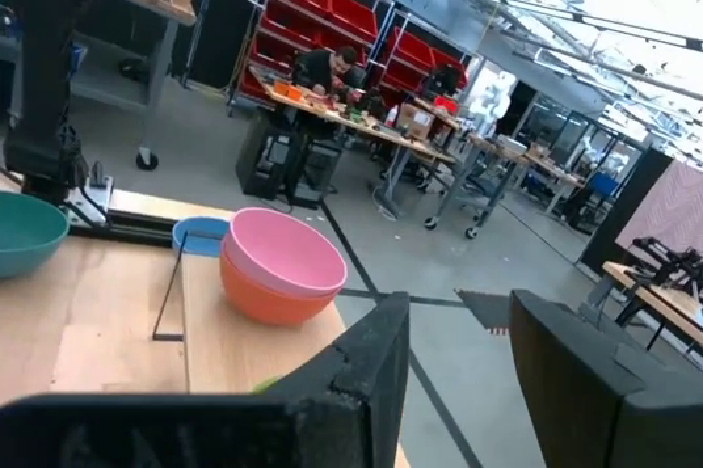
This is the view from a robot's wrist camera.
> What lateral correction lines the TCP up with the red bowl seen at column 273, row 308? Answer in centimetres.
left: 16.8 centimetres
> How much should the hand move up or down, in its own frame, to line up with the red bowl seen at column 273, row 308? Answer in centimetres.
down: 18.5 centimetres
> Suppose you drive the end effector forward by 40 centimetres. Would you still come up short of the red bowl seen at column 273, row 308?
nope
